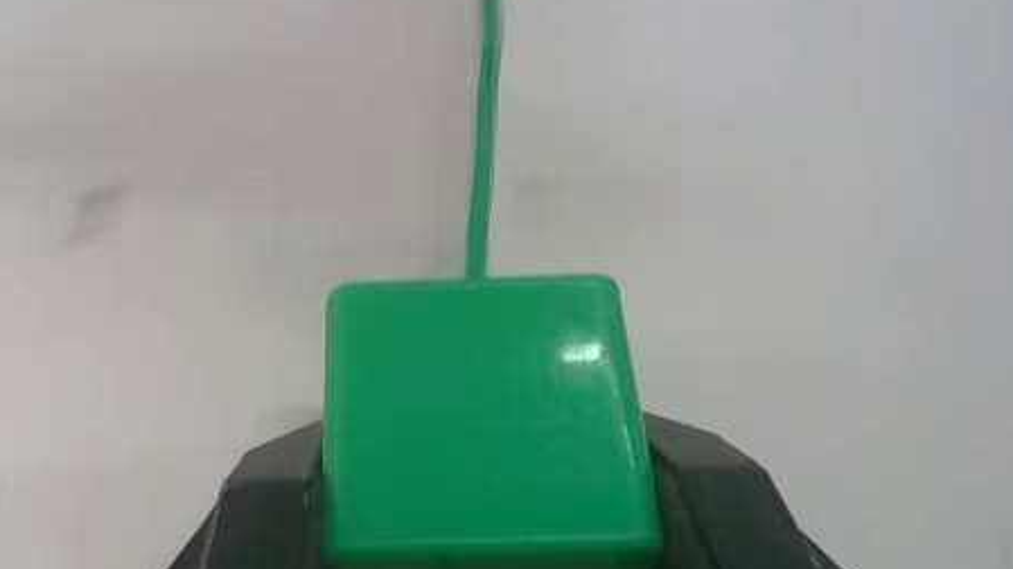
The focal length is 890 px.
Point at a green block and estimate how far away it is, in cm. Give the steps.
Location: (486, 445)
Edges: (326, 475), (648, 464)
Size in the image = √((648 - 326)² + (475 - 464)²) = 322 px
Actual size ≈ 2.8 cm
Distance from the camera = focal length · actual size / size in the image = 890 · 2.8 / 322 = 7.7 cm
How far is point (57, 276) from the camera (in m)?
0.120
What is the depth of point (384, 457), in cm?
7.7
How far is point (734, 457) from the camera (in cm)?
7.7
